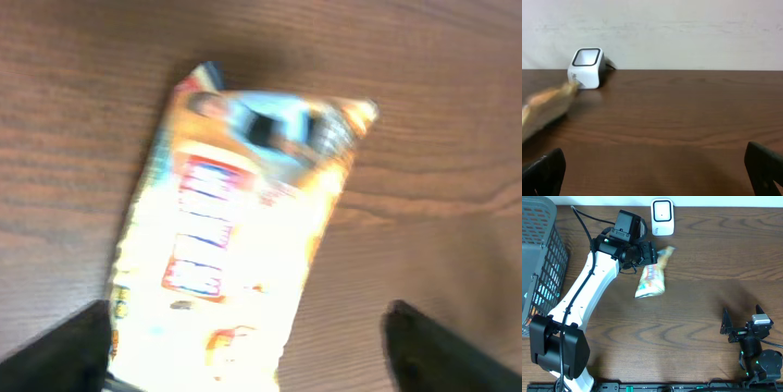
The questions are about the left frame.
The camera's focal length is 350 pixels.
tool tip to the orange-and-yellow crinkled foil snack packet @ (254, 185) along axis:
9.7 centimeters
